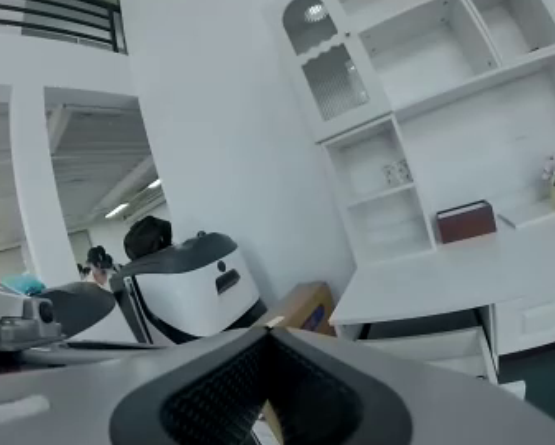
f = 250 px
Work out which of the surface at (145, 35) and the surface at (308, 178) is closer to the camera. the surface at (308, 178)
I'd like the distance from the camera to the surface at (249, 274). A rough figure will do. 1.25 m
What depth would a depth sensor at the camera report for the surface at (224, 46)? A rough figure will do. 1.23 m
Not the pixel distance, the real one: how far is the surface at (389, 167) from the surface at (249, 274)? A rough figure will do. 0.82 m
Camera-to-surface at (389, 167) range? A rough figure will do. 0.81 m
